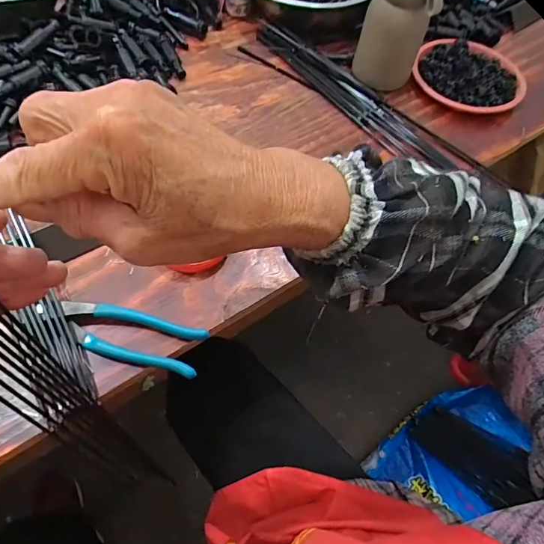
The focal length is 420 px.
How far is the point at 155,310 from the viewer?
0.396 meters

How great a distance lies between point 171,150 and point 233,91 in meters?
0.462

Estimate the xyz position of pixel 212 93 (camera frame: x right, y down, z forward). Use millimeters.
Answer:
(-80, -241, 568)

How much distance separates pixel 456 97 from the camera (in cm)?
59.5

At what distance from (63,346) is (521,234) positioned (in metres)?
0.354

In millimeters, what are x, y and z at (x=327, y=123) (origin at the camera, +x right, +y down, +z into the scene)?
(73, -198, 557)

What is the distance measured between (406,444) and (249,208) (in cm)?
106.7

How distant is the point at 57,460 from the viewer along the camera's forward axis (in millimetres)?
915

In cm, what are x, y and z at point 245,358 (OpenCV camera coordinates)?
(-3.6, 11.4, 54.9)

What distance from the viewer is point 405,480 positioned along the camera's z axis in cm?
101.7

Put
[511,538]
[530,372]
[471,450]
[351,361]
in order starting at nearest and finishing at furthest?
1. [511,538]
2. [530,372]
3. [471,450]
4. [351,361]

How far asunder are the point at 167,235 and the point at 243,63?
1.714 ft

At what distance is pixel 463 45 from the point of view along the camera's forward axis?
634mm

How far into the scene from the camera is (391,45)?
0.546 m

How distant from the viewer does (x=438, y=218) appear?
20.6cm

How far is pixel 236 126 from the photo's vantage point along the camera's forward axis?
539 millimetres

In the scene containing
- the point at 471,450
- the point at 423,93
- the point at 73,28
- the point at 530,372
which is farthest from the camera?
the point at 471,450

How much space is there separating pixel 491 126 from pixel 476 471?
0.827 metres

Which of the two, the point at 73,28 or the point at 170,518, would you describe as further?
the point at 170,518

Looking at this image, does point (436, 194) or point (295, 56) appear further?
point (295, 56)

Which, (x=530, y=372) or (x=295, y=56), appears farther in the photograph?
(x=295, y=56)

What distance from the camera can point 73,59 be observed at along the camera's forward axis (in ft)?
1.727

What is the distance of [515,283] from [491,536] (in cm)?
12.9
